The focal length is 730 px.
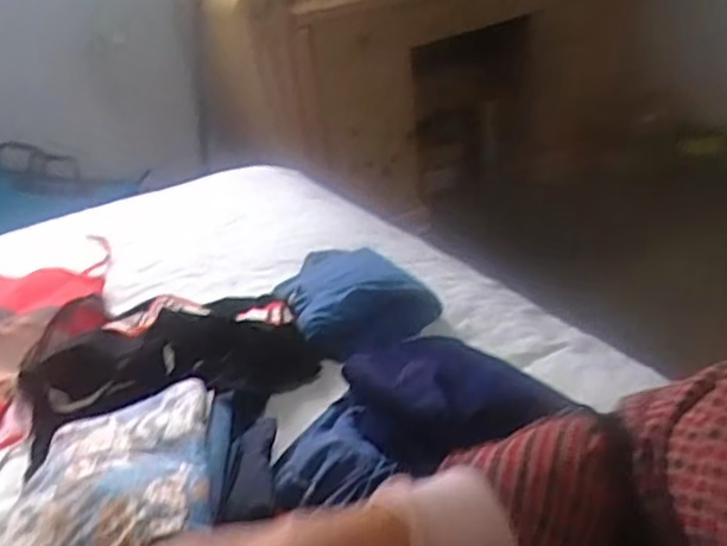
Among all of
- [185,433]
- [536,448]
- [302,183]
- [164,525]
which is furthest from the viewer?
[302,183]

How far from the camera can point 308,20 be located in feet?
7.016

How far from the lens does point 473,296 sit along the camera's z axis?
1.147 m

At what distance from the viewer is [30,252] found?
1.503 metres

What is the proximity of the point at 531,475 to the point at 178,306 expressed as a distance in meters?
0.746

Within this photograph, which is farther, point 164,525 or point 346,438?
point 346,438

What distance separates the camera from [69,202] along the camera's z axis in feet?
7.567

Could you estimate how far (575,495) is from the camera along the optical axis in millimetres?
351

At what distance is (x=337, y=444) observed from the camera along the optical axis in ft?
2.351

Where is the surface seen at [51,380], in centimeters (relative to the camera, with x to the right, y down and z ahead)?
(-37.2, 12.8, 87.5)

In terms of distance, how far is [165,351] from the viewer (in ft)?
3.081

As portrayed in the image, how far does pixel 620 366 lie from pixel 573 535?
0.707 metres

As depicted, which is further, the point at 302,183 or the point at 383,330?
the point at 302,183

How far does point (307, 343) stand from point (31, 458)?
360mm

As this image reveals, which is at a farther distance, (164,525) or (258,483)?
(258,483)

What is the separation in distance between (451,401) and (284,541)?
0.407 metres

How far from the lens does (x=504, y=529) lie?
1.084 feet

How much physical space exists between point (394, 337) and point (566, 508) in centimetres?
67.6

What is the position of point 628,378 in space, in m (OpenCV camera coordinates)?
(0.357, 0.142, 0.986)

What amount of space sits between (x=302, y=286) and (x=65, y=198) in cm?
141.9

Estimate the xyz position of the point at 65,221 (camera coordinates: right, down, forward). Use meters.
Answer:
(-0.667, -0.116, 1.643)

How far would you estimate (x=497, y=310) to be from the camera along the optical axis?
112.5 centimetres

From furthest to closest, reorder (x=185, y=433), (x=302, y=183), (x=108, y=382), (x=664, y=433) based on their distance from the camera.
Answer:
(x=302, y=183) > (x=108, y=382) > (x=185, y=433) > (x=664, y=433)
